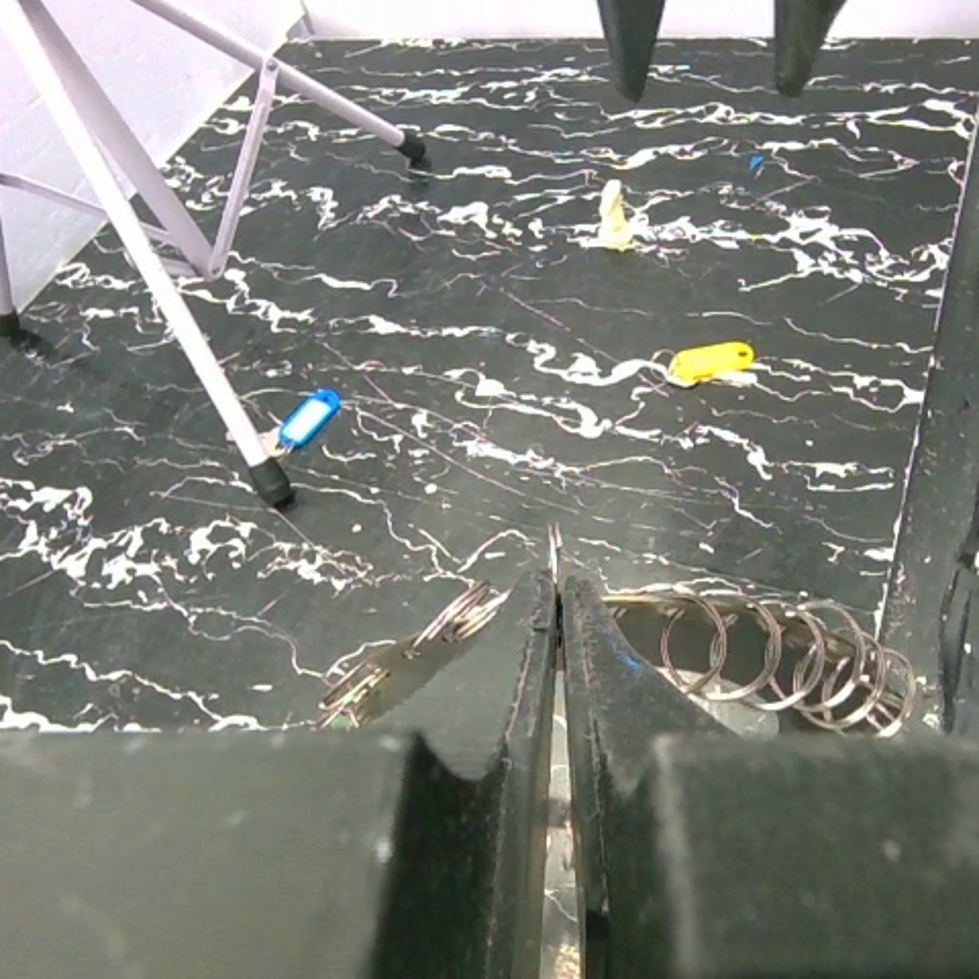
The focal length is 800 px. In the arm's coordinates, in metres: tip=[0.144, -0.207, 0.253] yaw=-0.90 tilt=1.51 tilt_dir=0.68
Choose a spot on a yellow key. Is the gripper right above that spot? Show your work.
Yellow key: at (694, 366)
Where the gripper would land: (666, 866)
Offset right in the image ≈ 0.038 m
Offset up in the image ≈ 0.279 m
Image right, in the arm's axes = (cos(yaw), sin(yaw)) = (cos(-0.90), sin(-0.90)) = (0.622, -0.783)
Image up, in the arm's axes = (-sin(yaw), cos(yaw)) = (0.783, 0.622)
Move = offset right * image right + offset up * image up = 0.038 * (0.622, -0.783) + 0.279 * (0.783, 0.622) = (0.242, 0.144) m
New position = tip + move = (0.144, -0.207) + (0.242, 0.144) = (0.386, -0.063) m
Length of the move = sqrt(0.242^2 + 0.144^2) = 0.282 m
Lined up (within 0.02 m)? 0.282 >= 0.02, so no
